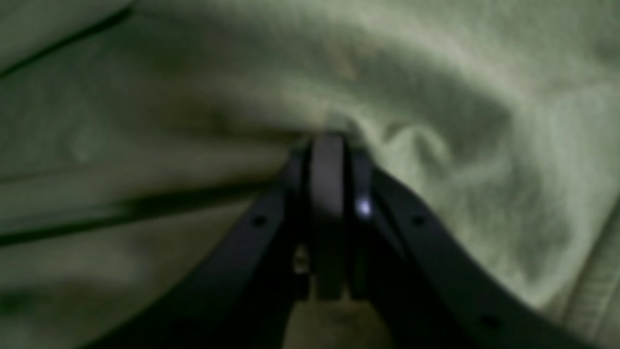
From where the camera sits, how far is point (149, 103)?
5.20 inches

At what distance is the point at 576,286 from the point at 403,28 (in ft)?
0.30

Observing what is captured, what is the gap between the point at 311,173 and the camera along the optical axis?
0.10 m

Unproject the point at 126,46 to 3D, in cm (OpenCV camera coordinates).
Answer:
(-6.1, -4.2, 13.5)

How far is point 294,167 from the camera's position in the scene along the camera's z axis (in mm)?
102

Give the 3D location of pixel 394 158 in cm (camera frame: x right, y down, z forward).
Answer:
(2.5, -0.5, 11.4)

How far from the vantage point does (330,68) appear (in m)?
0.12

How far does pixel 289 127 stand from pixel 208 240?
4.3 centimetres

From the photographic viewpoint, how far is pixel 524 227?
10.7cm

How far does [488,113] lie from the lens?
112mm

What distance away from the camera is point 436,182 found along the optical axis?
0.11 meters

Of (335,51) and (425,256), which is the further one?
(335,51)

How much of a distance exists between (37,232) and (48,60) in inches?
2.26

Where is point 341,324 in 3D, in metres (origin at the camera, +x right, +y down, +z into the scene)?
(0.009, 0.044, 0.112)

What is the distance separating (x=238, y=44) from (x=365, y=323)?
94mm

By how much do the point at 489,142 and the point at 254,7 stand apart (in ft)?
0.27

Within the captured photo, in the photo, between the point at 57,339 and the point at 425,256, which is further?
the point at 57,339

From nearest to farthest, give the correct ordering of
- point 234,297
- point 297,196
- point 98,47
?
point 234,297
point 297,196
point 98,47

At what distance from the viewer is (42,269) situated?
13.0 cm

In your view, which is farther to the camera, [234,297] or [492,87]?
[492,87]

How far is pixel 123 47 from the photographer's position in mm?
135

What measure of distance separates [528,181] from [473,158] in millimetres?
17

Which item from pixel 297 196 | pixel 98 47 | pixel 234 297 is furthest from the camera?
pixel 98 47
